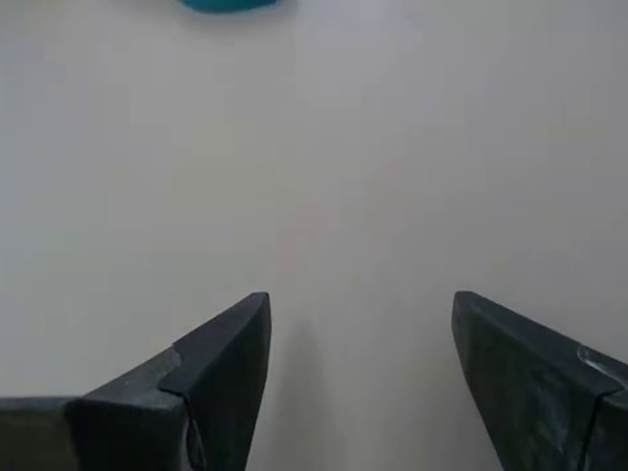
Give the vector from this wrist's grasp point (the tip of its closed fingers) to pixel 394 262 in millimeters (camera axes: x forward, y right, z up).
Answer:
(29, 14, 11)

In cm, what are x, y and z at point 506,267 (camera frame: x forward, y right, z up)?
(13.5, 6.2, -1.0)

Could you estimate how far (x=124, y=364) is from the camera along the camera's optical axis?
5.03 inches

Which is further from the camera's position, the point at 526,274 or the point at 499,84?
the point at 499,84

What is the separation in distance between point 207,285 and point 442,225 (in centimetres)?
8.1

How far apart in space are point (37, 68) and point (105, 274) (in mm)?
123

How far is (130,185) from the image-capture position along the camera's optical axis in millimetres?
161

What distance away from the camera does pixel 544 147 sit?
0.517 ft

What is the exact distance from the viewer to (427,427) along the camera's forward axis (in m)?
0.113

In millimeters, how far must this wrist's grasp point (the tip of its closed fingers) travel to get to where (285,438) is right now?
41

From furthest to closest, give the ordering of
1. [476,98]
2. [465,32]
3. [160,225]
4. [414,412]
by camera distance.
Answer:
1. [465,32]
2. [476,98]
3. [160,225]
4. [414,412]

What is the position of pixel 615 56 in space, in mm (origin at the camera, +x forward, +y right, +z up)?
(179, 130, 77)

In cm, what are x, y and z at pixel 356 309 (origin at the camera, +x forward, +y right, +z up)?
(13.1, 1.3, -2.3)

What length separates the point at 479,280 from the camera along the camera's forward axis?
13.3 cm

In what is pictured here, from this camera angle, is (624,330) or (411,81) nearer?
(624,330)

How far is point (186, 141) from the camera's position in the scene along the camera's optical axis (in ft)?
0.560

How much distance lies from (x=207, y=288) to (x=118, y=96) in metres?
0.105

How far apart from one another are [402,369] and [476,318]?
0.039 meters

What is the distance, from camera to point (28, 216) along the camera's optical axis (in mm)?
158

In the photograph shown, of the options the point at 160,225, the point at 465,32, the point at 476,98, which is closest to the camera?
the point at 160,225

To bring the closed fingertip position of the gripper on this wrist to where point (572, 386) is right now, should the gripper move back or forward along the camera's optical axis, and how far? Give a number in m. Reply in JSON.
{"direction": "back", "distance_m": 0.048}

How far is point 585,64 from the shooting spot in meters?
0.178

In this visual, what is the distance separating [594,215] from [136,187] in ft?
0.539

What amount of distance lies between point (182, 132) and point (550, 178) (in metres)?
0.142

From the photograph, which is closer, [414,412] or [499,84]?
[414,412]

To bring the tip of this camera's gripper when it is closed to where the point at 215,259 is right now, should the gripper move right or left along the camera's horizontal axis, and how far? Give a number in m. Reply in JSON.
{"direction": "left", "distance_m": 0.045}

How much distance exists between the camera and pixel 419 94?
0.575ft
